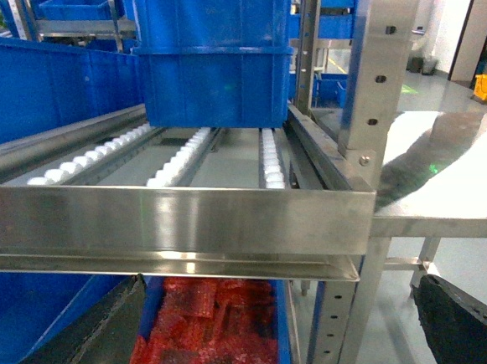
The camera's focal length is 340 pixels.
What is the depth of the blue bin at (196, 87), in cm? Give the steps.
Real size ~ 31.5 cm
Endpoints: (144, 88), (288, 87)
Size in pixels = sqrt((288 - 144)**2 + (88 - 87)**2) = 144 px
Distance from the camera = focal length * real size / size in pixels = 340 * 31.5 / 144 = 74.4 cm
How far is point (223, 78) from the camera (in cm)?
72.6
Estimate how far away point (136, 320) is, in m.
0.094
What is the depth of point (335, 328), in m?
0.603
